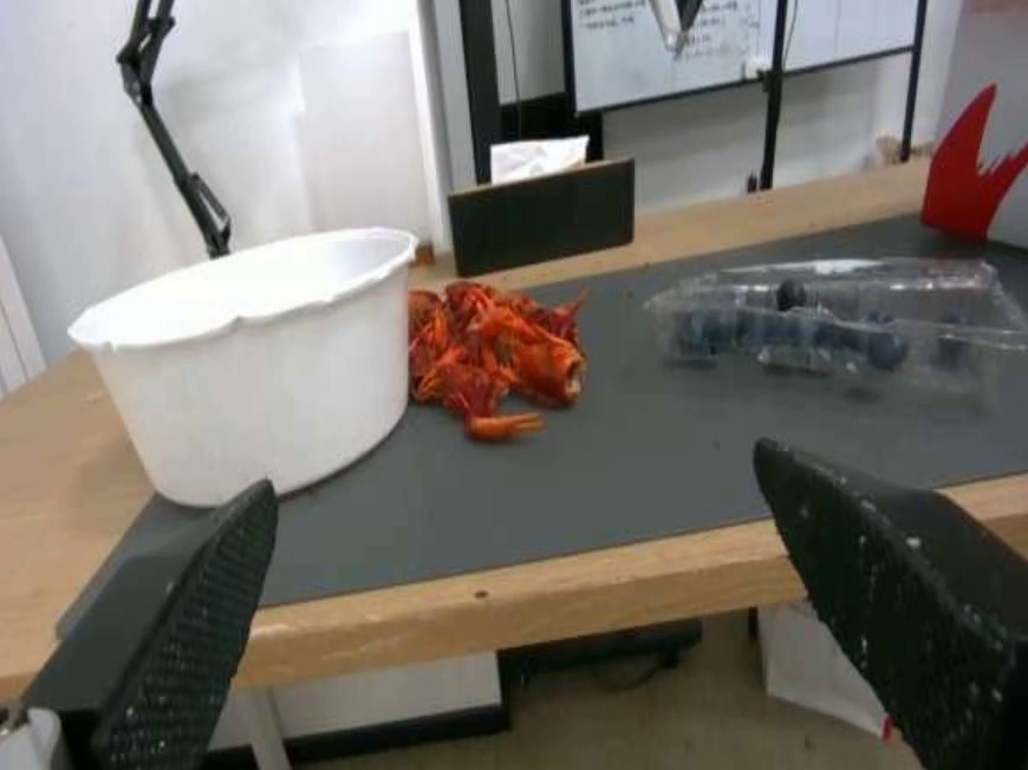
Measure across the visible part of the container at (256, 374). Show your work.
Actual size ≈ 17.6 cm
Edge pixels: (121, 414), (407, 330)
Size in pixels = √((407 - 121)² + (414 - 330)²) = 298 px
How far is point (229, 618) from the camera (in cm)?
9.4
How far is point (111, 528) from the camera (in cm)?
36.0
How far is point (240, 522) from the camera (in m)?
0.10
